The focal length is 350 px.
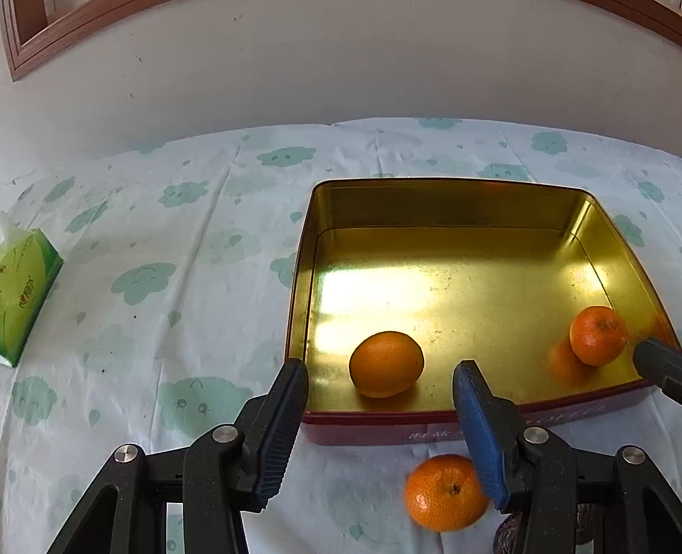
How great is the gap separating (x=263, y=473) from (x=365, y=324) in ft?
0.536

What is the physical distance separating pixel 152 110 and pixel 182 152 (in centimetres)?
22.3

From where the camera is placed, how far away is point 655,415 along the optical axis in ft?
0.500

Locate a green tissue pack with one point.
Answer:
[9,290]

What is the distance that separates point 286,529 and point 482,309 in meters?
0.189

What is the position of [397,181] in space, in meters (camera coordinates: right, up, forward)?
(0.042, 0.072, 0.255)

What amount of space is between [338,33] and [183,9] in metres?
0.265

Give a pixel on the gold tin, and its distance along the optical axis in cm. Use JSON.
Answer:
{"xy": [468, 210], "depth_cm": 26.5}

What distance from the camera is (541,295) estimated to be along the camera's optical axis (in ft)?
0.758

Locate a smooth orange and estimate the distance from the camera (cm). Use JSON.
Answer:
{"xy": [387, 363], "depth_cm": 17.7}

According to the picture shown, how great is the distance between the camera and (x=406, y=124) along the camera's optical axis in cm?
41.3

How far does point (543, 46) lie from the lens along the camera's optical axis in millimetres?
416

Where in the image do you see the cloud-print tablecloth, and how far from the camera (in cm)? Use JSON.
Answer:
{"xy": [151, 261], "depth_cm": 28.6}

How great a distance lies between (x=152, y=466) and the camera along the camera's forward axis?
0.070 m

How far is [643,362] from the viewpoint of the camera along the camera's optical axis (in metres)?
0.103

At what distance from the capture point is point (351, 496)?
158 mm

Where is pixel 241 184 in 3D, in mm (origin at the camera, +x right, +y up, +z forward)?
(-107, 97, 352)

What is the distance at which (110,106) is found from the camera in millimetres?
508

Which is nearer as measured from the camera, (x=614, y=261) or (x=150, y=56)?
(x=614, y=261)

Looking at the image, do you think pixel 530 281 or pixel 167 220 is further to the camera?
pixel 167 220

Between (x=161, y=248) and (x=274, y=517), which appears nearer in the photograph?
(x=274, y=517)
